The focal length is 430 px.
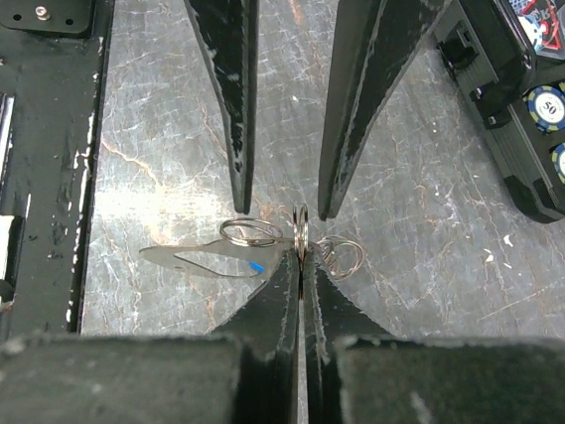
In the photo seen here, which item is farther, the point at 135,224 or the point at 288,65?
the point at 288,65

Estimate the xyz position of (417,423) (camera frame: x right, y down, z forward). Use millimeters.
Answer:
(9, 15, 29)

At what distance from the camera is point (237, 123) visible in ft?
0.382

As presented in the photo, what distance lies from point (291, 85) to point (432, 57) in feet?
0.471

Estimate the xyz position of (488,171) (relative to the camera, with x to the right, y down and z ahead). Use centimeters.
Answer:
(18.9, -3.7, 38.3)

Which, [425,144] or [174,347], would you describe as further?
[425,144]

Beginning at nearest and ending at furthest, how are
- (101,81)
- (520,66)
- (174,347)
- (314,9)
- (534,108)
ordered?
(174,347) < (520,66) < (534,108) < (101,81) < (314,9)

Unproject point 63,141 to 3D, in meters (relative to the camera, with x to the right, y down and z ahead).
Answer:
(-0.174, -0.056, 0.349)

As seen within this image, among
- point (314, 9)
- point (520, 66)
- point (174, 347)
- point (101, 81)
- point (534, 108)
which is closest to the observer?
point (174, 347)

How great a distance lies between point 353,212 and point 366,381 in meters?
0.333

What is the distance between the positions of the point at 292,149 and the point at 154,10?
177mm

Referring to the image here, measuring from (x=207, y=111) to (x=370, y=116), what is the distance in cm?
27.4

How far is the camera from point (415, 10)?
0.097 metres

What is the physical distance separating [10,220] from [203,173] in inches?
5.73

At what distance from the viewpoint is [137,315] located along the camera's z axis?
0.325m

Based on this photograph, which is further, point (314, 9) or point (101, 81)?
point (314, 9)

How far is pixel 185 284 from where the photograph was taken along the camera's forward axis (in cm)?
33.3

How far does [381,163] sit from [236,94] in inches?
11.09

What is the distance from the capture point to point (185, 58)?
0.379m

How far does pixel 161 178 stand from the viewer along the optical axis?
0.351 m

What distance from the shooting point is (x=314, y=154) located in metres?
0.370

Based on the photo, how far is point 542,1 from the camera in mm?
351

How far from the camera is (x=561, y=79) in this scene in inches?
13.73
